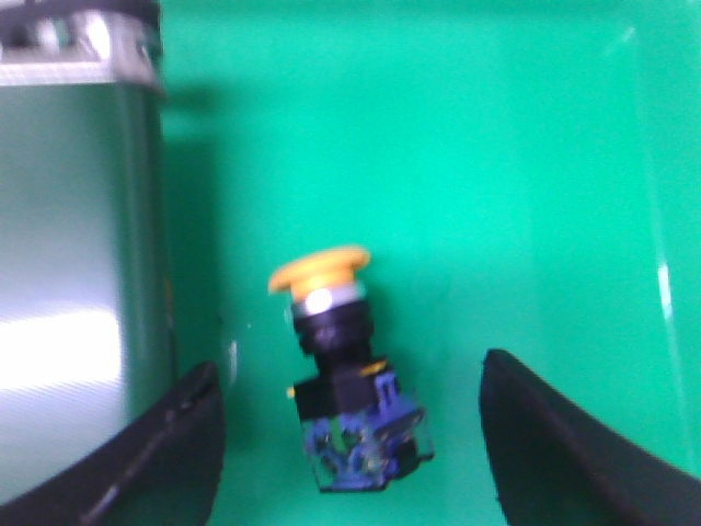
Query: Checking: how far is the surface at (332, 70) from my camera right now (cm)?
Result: 21.6 centimetres or so.
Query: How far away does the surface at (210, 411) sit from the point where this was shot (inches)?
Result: Around 4.0 inches.
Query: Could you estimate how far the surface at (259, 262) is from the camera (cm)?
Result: Its depth is about 20.2 centimetres.
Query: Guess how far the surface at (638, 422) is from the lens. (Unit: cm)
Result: 21.9 centimetres.
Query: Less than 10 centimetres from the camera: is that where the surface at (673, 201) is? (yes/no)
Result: no
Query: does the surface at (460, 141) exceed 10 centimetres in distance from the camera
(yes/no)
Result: yes
